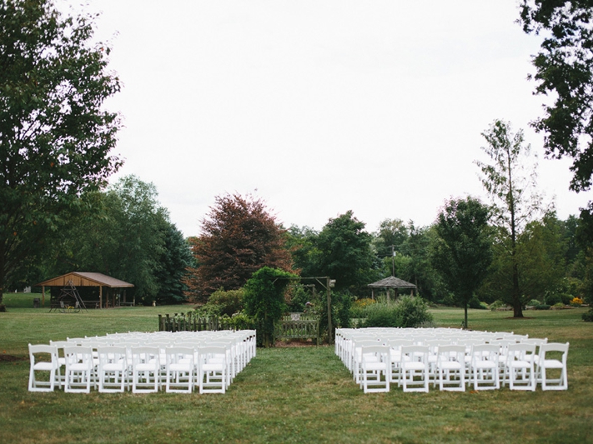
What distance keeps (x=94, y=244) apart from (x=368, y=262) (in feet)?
106

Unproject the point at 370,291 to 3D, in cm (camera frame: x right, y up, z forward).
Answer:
(752, -710, 5522)

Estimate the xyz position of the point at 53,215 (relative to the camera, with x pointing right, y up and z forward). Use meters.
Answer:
(-6.33, 0.17, 14.21)

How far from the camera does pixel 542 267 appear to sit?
3439cm

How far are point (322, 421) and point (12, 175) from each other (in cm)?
1184

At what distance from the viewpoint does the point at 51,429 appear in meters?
7.57

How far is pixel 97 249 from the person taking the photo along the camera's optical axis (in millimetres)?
62513

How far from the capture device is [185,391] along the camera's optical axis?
33.8ft

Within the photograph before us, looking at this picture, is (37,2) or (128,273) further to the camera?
(128,273)

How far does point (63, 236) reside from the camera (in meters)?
18.6

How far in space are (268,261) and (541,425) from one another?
25.2 m

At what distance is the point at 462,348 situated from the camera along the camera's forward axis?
33.0ft

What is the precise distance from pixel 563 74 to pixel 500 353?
39.9ft

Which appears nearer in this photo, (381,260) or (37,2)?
(37,2)

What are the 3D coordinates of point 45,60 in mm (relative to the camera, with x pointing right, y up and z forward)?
(-7224, 4655, 15674)

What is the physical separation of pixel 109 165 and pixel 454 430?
43.8 ft

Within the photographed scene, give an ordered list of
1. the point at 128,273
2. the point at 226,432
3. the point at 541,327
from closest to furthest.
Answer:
the point at 226,432 < the point at 541,327 < the point at 128,273

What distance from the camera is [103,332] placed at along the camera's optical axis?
79.9 ft

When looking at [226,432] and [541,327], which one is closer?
[226,432]

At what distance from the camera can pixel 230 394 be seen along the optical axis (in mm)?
10218

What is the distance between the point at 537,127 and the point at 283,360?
45.4 feet

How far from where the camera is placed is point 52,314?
125ft

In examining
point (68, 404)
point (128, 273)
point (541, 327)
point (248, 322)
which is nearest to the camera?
point (68, 404)
